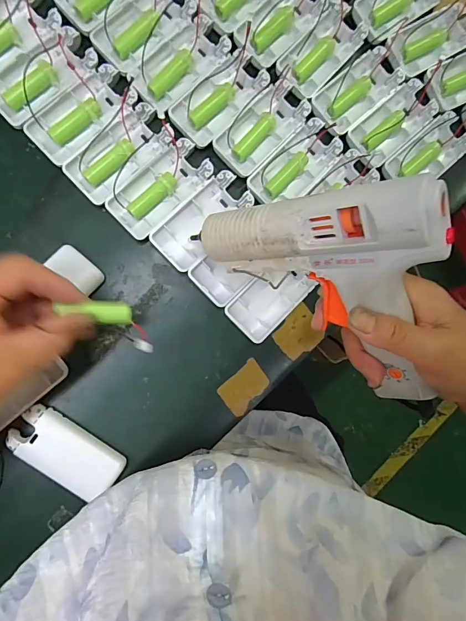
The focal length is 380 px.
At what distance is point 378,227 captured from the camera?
20.9 centimetres

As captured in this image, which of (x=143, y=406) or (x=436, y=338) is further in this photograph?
(x=143, y=406)

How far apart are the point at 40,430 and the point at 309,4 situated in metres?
0.449

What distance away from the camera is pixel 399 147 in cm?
35.5

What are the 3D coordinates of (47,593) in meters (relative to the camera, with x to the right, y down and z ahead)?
(-0.101, 0.154, 0.204)

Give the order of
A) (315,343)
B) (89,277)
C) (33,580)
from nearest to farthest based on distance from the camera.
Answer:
(33,580) < (89,277) < (315,343)

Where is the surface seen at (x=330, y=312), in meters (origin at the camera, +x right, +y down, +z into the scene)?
(0.074, 0.002, 0.288)

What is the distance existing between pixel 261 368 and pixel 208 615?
193mm

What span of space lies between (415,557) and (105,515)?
0.194 meters

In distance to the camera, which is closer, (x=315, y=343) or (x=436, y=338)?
(x=436, y=338)

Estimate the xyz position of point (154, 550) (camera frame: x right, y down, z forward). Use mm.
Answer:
(-43, 130, 203)

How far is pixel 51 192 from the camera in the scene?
327mm

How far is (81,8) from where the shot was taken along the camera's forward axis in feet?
1.062

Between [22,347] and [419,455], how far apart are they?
3.905 feet

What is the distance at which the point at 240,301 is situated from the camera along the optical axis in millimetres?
347

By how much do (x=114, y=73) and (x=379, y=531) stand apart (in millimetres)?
407

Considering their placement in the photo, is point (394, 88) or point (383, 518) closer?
point (383, 518)

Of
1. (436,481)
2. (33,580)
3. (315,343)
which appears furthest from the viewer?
(436,481)

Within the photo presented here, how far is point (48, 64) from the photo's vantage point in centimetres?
31.6

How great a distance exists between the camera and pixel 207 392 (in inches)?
13.38

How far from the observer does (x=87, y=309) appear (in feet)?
0.846

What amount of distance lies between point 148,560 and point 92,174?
28.7 centimetres

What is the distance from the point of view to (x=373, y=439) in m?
1.113
